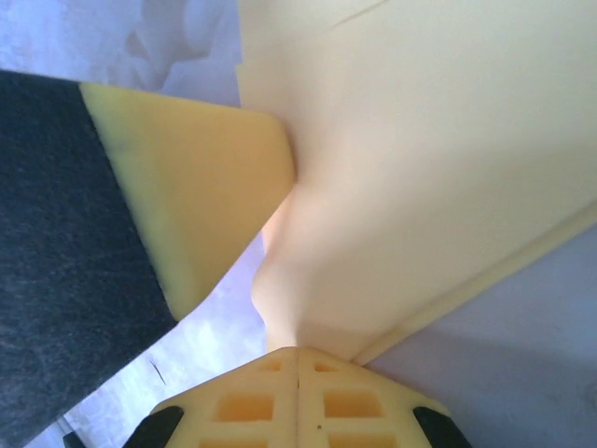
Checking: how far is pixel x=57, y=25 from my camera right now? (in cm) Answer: 16.0 cm
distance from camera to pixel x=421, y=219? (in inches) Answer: 2.6 in
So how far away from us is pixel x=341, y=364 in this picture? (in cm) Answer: 8.0 cm
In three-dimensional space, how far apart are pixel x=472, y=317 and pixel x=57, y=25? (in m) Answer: 0.198 m
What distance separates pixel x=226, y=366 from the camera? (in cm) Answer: 12.7 cm
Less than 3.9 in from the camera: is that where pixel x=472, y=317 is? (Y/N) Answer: Y
